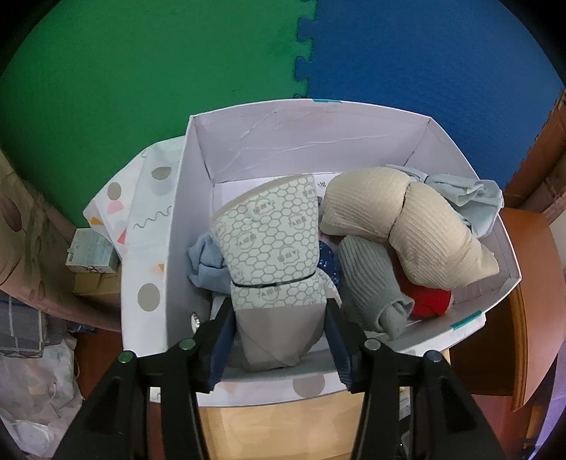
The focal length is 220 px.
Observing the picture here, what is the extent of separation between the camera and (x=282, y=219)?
0.309 feet

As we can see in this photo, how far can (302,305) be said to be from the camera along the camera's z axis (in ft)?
0.32

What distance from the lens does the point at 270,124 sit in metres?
0.20

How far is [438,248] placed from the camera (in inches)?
4.97

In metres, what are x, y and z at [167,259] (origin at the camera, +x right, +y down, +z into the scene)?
(-0.061, 0.009, 0.108)

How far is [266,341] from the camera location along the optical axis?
99 millimetres

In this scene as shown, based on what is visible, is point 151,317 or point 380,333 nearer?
point 380,333

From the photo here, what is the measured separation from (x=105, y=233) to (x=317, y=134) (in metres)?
0.41

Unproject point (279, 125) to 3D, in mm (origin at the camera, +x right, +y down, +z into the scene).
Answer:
(0, -121, 202)

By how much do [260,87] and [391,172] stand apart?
260mm

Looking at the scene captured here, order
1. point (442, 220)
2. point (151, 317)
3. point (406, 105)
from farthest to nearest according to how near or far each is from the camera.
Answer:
point (406, 105) → point (151, 317) → point (442, 220)

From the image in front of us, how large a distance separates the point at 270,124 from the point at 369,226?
0.14m

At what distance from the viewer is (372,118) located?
0.20 m

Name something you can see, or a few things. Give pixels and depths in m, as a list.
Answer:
- grey ribbed roll (368, 279): 0.151 m
- beige ribbed roll (417, 226): 0.133 m
- dotted white lid (142, 219): 0.238 m
- white box (311, 141): 0.224 m

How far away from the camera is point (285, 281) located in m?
0.10

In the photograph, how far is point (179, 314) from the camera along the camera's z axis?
11.1 centimetres

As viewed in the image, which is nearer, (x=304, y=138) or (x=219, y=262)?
(x=219, y=262)

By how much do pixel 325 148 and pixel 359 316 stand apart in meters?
0.19
